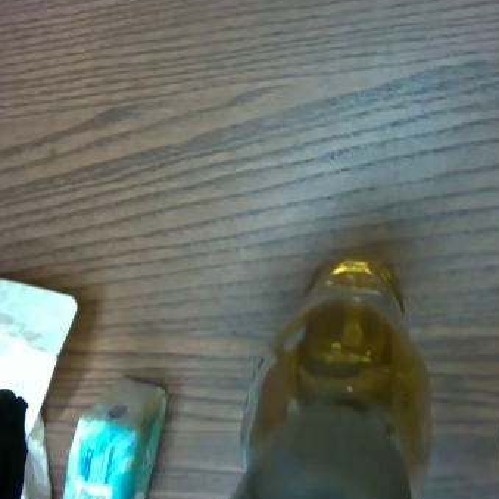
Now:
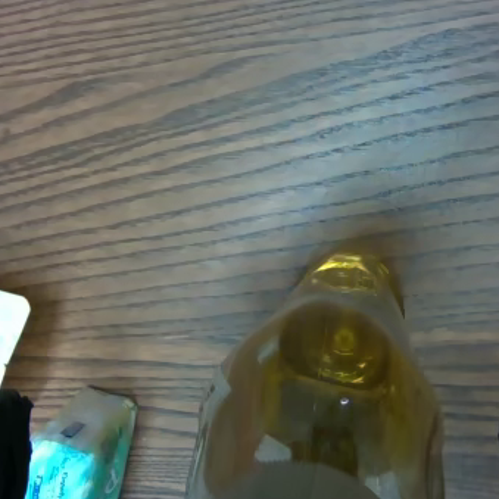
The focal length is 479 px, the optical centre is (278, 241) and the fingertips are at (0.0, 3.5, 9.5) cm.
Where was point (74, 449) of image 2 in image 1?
[120, 427]
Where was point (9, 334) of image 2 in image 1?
[59, 329]
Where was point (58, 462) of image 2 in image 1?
[106, 438]
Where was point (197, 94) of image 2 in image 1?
[223, 120]
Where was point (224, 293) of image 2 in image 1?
[245, 294]
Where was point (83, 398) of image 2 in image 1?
[120, 386]
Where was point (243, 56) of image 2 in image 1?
[263, 87]
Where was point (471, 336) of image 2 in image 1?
[462, 331]
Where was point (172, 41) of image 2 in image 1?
[201, 73]
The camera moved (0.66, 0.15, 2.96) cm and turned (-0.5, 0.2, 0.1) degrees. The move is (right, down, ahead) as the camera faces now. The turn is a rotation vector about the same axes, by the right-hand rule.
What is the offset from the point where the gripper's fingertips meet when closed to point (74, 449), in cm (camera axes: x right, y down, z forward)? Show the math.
Same point in image 1: (120, 427)
Lens distortion: small
Without the rotation = (120, 427) rotated by (0.5, -0.2, -0.1) degrees = (119, 423)
Parallax in x = 119 - 74 = 45 px
Pixels from centre = 119 - 278 = -159 px
Depth = (focal length * move right - pixels from centre * move ahead) / parallax = (479 * 0.66 - (-159) * 2.96) / 45 = (316.14 - (-470.64)) / 45 = 786.78 / 45 = 17.5 cm
Right of the camera = (x - centre x) * depth / focal length = (74 - 278) * 17.5 / 479 = -7.5 cm
Down from the camera = (y - centre y) * depth / focal length = (449 - 241) * 17.5 / 479 = 7.6 cm
From the fingertips = (right, down, depth) - fingertips = (-7.5, 7.6, 17.5) - (0.0, 3.5, 9.5) = (-7.5, 4.1, 8.0) cm
Would the fingertips close on that exact spot? no
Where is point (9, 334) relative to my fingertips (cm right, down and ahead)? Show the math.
Same point in image 1: (59, 329)
Lens distortion: small
Without the rotation = (59, 329) rotated by (0.5, -0.2, -0.1) degrees = (57, 325)
Parallax in x = 57 - 9 = 48 px
Pixels from centre = 57 - 278 = -221 px
Depth = (focal length * move right - pixels from centre * move ahead) / parallax = (479 * 0.66 - (-221) * 2.96) / 48 = (316.14 - (-654.16)) / 48 = 970.3 / 48 = 20.2 cm
Right of the camera = (x - centre x) * depth / focal length = (9 - 278) * 20.2 / 479 = -11.3 cm
Down from the camera = (y - centre y) * depth / focal length = (334 - 241) * 20.2 / 479 = 3.9 cm
From the fingertips = (right, down, depth) - fingertips = (-11.3, 3.9, 20.2) - (0.0, 3.5, 9.5) = (-11.3, 0.4, 10.7) cm
Would the fingertips close on that exact spot? no
